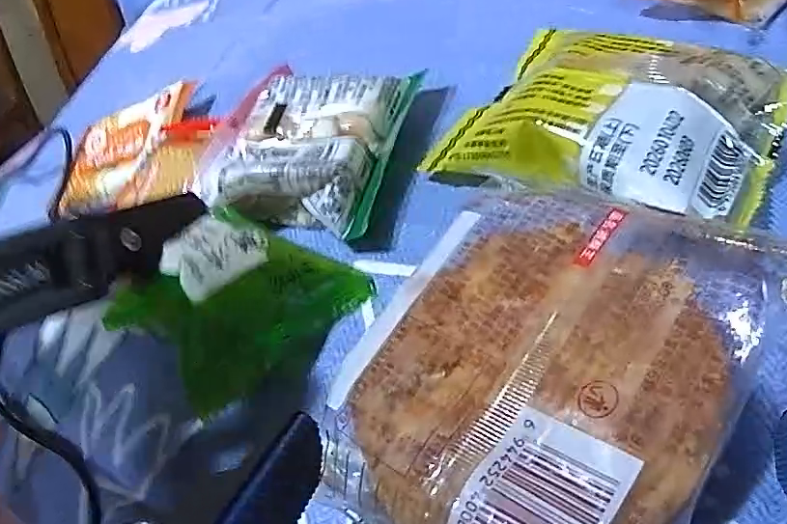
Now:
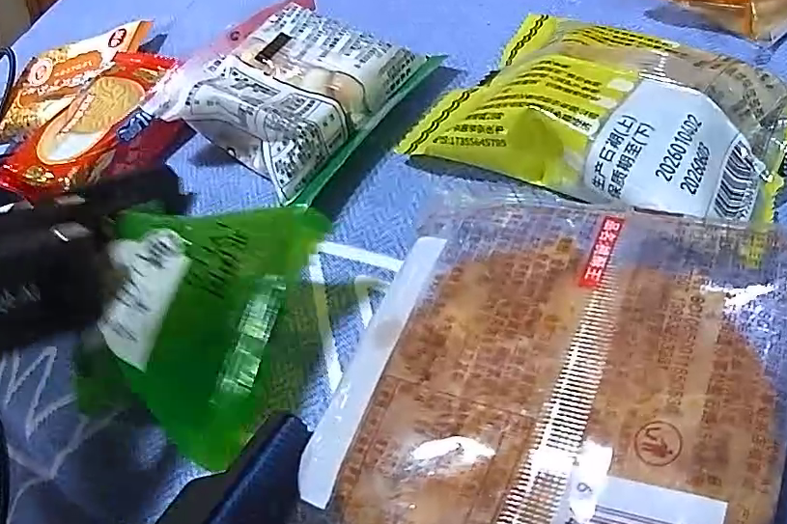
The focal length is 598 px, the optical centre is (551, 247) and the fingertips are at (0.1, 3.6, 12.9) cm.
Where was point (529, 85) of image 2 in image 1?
[528, 99]
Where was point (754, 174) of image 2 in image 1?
[742, 159]
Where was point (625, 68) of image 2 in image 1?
[615, 73]
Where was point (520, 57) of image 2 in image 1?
[529, 71]
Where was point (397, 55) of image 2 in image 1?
[385, 83]
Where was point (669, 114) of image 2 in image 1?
[653, 112]
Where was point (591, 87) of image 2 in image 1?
[583, 95]
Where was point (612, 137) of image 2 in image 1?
[600, 140]
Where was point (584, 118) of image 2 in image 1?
[575, 125]
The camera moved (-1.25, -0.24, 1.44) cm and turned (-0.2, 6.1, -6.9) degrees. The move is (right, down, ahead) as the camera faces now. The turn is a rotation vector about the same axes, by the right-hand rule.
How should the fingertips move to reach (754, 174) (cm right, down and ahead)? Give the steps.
Same point in image 1: (742, 159)
Lens distortion: small
With the camera's turn undone = (742, 159) rotated by (0.2, -6.1, 6.9) degrees = (683, 179)
Shift in x = 683 − 754 = -71 px
Pixels from centre = 683 − 551 = 132 px
Depth = (focal length × move right − pixels from centre × move ahead) / shift = (598 × (-1.25) − 132 × 1.44) / (-71) = (-747.5 − 190.08) / (-71) = -937.58 / (-71) = 13.2 cm
Right of the camera ≈ 4.7 cm
Down from the camera ≈ -1.7 cm
Offset = (right, down, depth) − fingertips = (4.7, -1.7, 13.2) − (0.1, 3.6, 12.9) = (4.6, -5.3, 0.3) cm
Between the fingers? no
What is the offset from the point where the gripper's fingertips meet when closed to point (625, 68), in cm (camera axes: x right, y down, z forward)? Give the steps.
Same point in image 1: (615, 73)
Lens distortion: small
With the camera's turn undone = (615, 73) rotated by (0.2, -6.1, 6.9) degrees = (572, 77)
Shift in x = 572 − 625 = -53 px
Pixels from centre = 572 − 551 = 21 px
Depth = (focal length × move right − pixels from centre × move ahead) / shift = (598 × (-1.25) − 21 × 1.44) / (-53) = (-747.5 − 30.24) / (-53) = -777.74 / (-53) = 14.7 cm
Right of the camera ≈ 1.9 cm
Down from the camera ≈ -4.6 cm
Offset = (right, down, depth) − fingertips = (1.9, -4.6, 14.7) − (0.1, 3.6, 12.9) = (1.8, -8.2, 1.8) cm
Between the fingers? no
